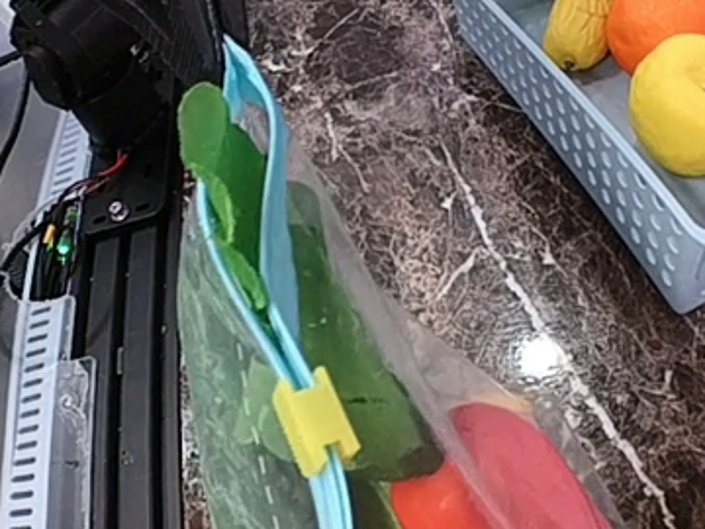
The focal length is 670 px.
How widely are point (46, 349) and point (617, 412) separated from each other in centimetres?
34.7

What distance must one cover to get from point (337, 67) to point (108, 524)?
13.88 inches

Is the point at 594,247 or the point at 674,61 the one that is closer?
the point at 674,61

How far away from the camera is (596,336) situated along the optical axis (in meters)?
0.328

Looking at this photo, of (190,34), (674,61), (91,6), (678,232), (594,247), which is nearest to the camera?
(190,34)

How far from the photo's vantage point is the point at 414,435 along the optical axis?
0.127 metres

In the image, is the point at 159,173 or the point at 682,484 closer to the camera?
the point at 682,484

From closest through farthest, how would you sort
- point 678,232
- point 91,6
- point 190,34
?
point 190,34
point 678,232
point 91,6

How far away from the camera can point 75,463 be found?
0.358 meters

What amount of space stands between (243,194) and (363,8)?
1.490ft

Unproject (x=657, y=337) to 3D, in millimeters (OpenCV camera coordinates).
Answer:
(156, 38, 318)

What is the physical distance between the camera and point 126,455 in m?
0.356

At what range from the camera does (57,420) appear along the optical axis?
1.236ft

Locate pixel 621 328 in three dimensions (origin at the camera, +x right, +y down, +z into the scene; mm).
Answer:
(139, 33, 327)

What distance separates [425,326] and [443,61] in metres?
0.212

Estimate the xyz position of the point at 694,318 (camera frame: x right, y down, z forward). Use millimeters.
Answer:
(178, 29, 318)

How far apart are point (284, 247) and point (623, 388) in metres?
0.249

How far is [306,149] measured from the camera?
45.0 cm

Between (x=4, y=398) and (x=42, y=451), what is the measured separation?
5.5 centimetres

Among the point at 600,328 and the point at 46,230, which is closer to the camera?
the point at 600,328

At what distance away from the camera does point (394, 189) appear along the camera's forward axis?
413 mm

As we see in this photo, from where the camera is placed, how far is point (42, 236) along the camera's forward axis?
470 millimetres

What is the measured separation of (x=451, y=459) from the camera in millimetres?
131
